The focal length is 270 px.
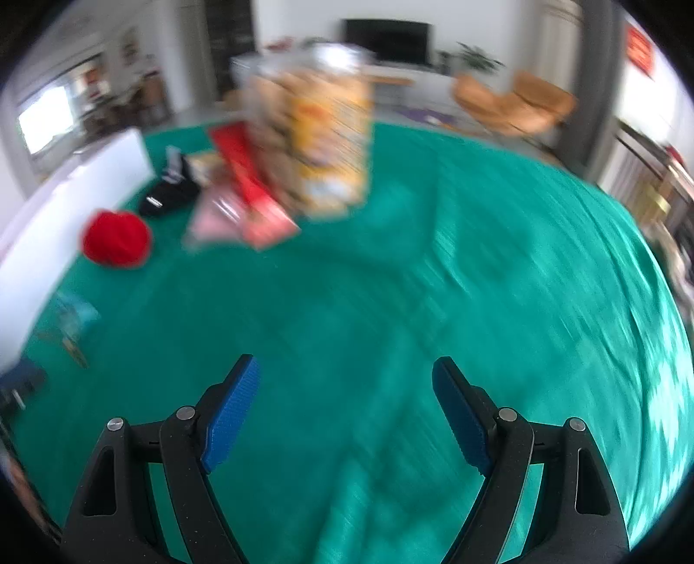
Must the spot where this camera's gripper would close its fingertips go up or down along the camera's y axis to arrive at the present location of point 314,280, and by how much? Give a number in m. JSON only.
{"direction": "up", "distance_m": 0.041}

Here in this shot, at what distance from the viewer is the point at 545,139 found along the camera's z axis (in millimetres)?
1655

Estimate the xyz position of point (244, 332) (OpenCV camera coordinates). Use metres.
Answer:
(-0.068, 0.032, 0.172)

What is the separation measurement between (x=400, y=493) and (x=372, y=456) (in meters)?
0.027

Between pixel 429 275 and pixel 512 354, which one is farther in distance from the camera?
pixel 429 275

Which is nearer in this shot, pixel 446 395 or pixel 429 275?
pixel 446 395

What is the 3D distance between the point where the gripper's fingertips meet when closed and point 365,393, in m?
0.033

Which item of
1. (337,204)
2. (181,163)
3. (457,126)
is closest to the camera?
(337,204)

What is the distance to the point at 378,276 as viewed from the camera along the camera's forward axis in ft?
0.652

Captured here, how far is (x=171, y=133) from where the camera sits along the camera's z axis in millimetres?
511

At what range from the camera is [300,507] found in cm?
10.6

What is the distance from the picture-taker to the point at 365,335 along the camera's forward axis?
0.170 m

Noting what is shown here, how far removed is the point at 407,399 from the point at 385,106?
2663mm

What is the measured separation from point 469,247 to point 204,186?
0.275 meters

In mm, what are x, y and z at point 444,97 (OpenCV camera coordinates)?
(952, -1779, 1936)

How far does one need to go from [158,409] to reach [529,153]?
2498 mm

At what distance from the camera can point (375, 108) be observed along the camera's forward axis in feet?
6.788

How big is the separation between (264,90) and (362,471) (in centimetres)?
26.9

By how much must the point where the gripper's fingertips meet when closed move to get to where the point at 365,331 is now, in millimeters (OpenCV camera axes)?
(13, -7, 43)

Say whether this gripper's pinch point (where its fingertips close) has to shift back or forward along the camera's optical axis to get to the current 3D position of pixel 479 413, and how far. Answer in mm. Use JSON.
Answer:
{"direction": "back", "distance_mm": 59}

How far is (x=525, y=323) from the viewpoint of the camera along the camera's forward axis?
0.169 metres

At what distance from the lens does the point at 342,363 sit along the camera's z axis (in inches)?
6.25

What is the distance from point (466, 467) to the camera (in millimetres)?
115

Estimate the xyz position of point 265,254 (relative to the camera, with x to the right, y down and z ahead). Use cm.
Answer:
(-6.6, -2.7, 21.7)

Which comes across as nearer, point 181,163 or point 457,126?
point 181,163

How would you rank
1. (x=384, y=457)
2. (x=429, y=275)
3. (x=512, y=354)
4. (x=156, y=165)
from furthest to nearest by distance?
(x=156, y=165) → (x=429, y=275) → (x=512, y=354) → (x=384, y=457)

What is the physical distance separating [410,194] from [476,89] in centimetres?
184.9
